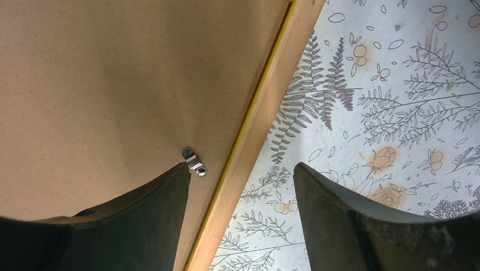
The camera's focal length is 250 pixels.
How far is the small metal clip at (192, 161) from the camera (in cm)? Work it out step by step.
Actual span ≈ 2.4 cm
Opposite edges: (184, 148), (203, 176)
Span in pixels = √((203 - 184)² + (176 - 148)²) = 34 px
Depth = focal length · actual span / span in pixels = 250 · 2.4 / 34 = 17.6 cm
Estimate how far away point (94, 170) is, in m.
0.16
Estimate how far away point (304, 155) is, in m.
0.18
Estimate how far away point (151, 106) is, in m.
0.15
